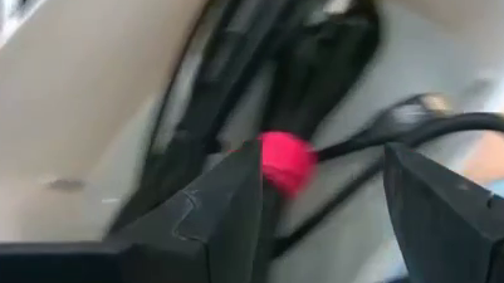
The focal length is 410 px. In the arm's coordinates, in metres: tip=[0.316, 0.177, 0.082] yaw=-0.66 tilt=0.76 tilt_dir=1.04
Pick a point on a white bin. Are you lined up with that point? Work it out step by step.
White bin: at (44, 120)
Going straight down, the gripper lands at: (330, 196)
Error right in the picture ≈ -0.107 m
Error up in the picture ≈ 0.024 m
Picture right, in the arm's axes = (cos(yaw), sin(yaw)) = (cos(-0.66), sin(-0.66)) = (0.790, -0.613)
Picture up, in the arm's axes = (-sin(yaw), cos(yaw)) = (0.613, 0.790)
Move = error right × picture right + error up × picture up = -0.107 × (0.790, -0.613) + 0.024 × (0.613, 0.790) = (-0.070, 0.085) m
Goal = tip + move = (0.316, 0.177) + (-0.070, 0.085) = (0.246, 0.262) m
Length of the move = √((-0.070)² + 0.085²) = 0.110 m
Lined up (within 0.02 m)? 0.110 ≥ 0.02, so no
